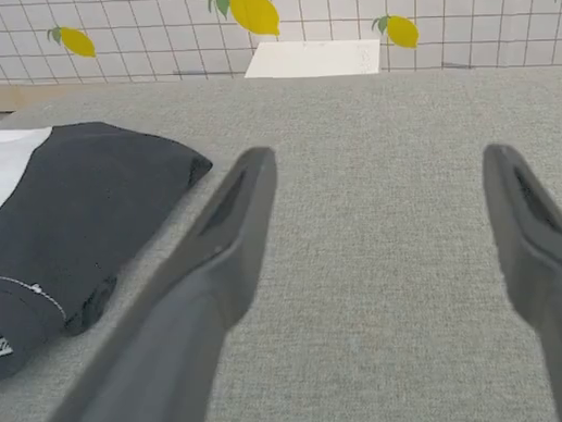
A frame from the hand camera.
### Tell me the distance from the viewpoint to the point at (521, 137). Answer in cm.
~32.0cm

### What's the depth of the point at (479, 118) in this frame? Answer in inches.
~13.5in

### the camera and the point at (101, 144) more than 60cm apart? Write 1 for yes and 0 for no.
0

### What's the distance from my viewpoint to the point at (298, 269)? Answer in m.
~0.274m

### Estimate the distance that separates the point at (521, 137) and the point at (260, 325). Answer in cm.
~19.9cm

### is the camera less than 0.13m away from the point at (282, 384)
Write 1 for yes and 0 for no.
0

